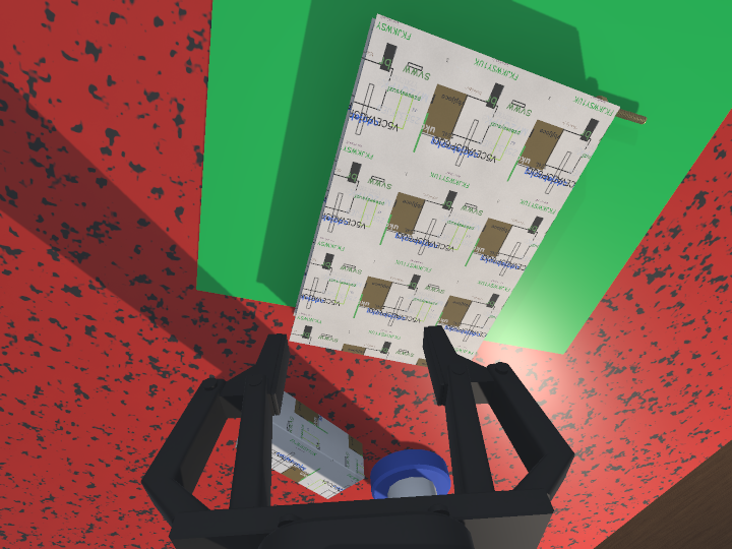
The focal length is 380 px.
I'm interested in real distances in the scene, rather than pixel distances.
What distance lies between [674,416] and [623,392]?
8.4 centimetres

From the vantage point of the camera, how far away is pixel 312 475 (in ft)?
1.211

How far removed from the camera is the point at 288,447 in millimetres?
346

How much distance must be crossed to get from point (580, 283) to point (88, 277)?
0.390 meters

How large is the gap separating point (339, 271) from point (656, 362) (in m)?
0.337

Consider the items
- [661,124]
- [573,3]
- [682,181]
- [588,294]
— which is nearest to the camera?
[573,3]

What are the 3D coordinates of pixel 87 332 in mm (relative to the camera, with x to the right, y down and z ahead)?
(-229, 48, 317)

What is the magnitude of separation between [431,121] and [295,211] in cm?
11.2

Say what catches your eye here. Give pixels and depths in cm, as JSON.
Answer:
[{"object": "box", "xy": [314, 450], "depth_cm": 35.1}, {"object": "book", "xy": [437, 194], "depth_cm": 23.9}]

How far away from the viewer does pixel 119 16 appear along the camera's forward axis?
21.1 cm

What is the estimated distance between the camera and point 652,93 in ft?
0.814

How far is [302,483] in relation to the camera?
0.375m

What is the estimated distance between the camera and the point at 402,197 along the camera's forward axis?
239 millimetres

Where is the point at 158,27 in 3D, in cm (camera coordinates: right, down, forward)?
(-11.6, -13.8, 21.5)

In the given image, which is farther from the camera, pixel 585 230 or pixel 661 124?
pixel 585 230

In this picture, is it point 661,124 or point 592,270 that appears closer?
point 661,124

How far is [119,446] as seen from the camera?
390mm

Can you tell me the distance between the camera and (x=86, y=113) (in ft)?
0.768
